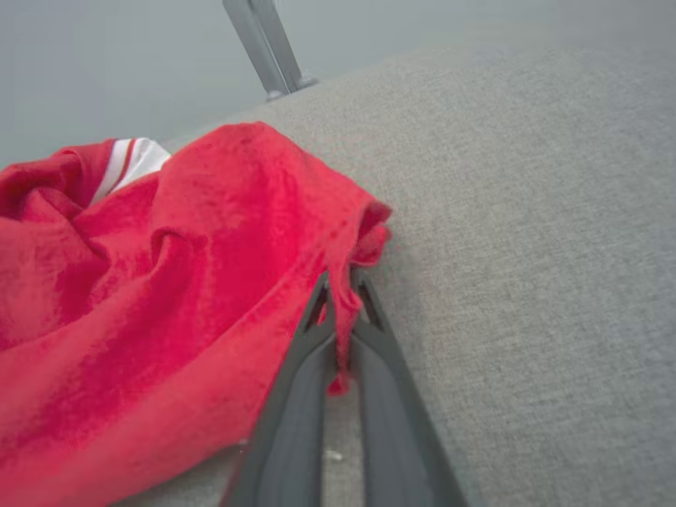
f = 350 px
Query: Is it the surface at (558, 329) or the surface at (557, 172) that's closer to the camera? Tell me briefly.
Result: Should be the surface at (558, 329).
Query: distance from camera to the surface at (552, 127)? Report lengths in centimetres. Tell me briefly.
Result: About 19.1 cm from the camera.
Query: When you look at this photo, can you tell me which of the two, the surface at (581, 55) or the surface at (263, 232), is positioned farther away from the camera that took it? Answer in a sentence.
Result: The more distant is the surface at (581, 55).
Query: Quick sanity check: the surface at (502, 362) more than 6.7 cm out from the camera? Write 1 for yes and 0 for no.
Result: 1
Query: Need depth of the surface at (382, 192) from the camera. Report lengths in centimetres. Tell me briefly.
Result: About 19.5 cm from the camera.
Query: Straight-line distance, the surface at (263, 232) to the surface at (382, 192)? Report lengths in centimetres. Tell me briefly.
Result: Best guess: 7.2 cm.
